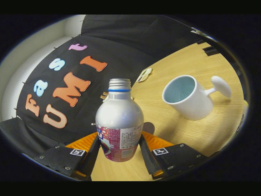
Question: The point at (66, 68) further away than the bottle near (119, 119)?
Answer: Yes.

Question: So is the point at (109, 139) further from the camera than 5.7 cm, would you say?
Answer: Yes.

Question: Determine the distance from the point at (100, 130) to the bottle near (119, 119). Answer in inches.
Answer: Approximately 1.3 in.

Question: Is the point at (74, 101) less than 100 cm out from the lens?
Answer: Yes.

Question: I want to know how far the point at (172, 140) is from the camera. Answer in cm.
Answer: Approximately 14.6 cm.

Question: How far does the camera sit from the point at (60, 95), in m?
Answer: Approximately 0.580 m.

